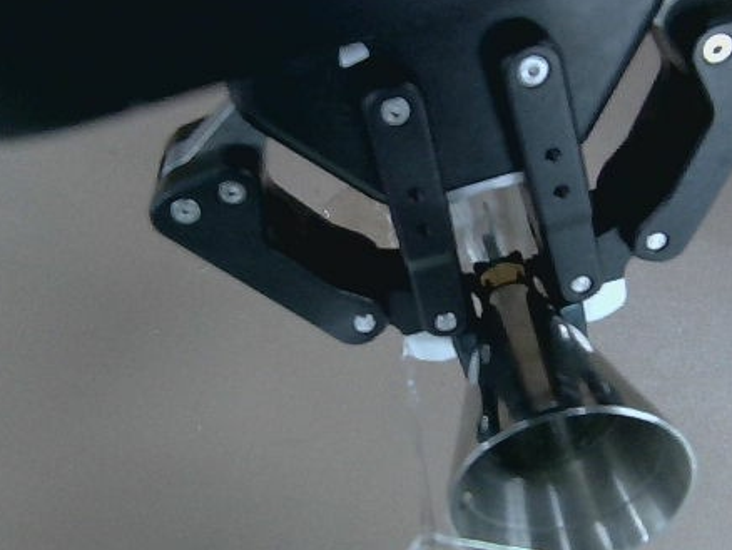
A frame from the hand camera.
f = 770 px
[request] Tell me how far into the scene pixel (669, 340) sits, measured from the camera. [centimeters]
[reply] 36.4 cm
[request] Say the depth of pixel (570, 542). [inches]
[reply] 6.2 in
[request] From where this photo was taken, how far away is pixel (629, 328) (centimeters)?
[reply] 36.1 cm
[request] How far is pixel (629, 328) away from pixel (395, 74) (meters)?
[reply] 0.260 m
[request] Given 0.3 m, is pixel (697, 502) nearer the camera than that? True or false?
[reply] false
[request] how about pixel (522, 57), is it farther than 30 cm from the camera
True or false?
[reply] false
